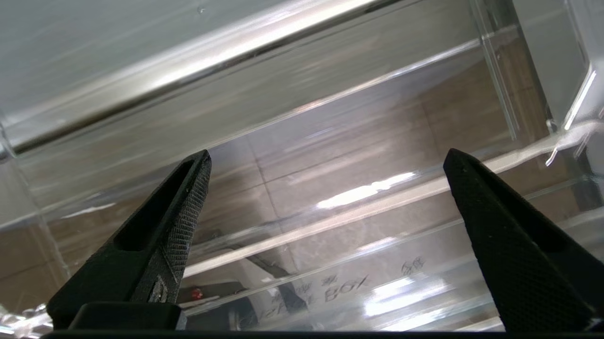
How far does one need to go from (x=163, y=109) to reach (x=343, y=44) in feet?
0.593

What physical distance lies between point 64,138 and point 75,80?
3.47 inches

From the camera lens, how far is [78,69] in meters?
0.241

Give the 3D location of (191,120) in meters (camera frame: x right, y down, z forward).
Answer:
(-0.105, -0.046, 0.292)

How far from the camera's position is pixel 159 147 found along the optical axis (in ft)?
0.959

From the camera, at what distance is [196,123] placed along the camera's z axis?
29.2cm

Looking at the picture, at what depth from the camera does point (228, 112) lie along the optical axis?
0.945 feet

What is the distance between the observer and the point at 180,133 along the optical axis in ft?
0.959

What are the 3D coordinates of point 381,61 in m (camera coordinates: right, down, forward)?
(0.071, -0.094, 0.266)

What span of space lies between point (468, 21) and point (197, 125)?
263mm

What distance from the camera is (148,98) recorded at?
0.933ft

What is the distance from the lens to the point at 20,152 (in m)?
0.305

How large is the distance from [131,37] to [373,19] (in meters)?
0.205

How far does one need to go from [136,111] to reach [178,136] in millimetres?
47

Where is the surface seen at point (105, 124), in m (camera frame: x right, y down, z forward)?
(-0.188, -0.043, 0.293)

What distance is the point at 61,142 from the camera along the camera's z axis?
11.79 inches

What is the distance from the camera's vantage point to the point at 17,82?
0.812 ft

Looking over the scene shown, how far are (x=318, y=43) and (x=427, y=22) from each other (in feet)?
0.322
